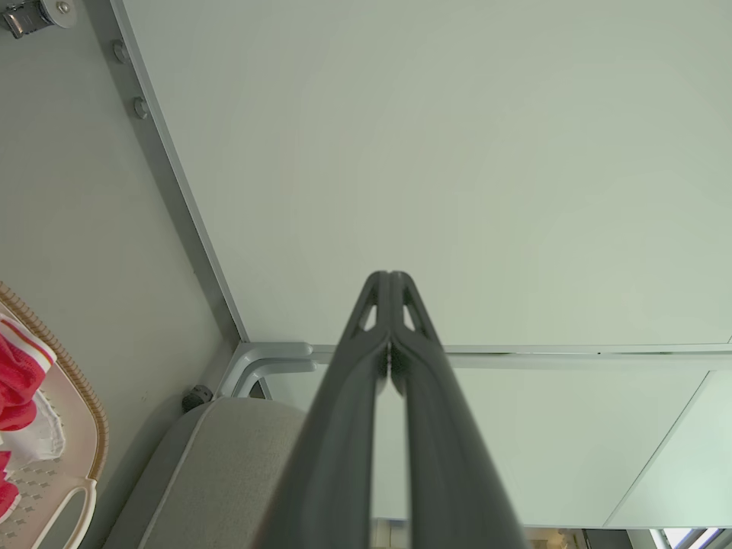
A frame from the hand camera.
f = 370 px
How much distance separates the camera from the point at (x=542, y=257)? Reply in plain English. The point at (x=542, y=257) appears at a camera distance of 761 mm.
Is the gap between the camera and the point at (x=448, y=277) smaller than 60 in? yes
